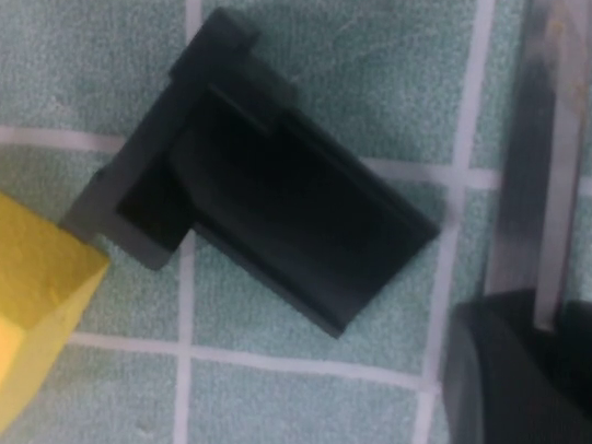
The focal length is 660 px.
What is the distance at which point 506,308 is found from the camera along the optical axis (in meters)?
0.114

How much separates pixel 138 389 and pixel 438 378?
5.8 centimetres

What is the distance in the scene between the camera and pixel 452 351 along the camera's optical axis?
0.389 ft

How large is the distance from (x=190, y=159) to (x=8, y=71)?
4.1cm

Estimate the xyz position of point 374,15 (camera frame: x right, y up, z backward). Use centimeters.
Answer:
(1.3, 3.4, -11.0)

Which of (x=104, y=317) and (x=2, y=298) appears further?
(x=104, y=317)

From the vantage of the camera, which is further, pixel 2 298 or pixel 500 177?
pixel 500 177

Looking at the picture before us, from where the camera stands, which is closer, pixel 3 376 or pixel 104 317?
pixel 3 376

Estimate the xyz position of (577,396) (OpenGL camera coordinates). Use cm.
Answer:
(3.4, -2.1, -8.1)

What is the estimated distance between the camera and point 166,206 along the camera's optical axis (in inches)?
4.02

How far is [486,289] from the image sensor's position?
0.118 m

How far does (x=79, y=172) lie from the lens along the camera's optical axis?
0.119 metres

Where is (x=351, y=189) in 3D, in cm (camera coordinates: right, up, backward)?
(0.9, 0.5, -10.8)

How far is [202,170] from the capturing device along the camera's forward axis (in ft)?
0.337

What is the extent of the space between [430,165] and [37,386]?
3.28 inches

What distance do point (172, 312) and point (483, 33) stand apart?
7.3 cm

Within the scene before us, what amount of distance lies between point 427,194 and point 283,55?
0.034 m

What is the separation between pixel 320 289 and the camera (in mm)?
114

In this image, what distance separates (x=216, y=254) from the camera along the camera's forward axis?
120 millimetres

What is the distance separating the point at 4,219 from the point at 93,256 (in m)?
0.016

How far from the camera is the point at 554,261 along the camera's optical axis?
11.1 centimetres
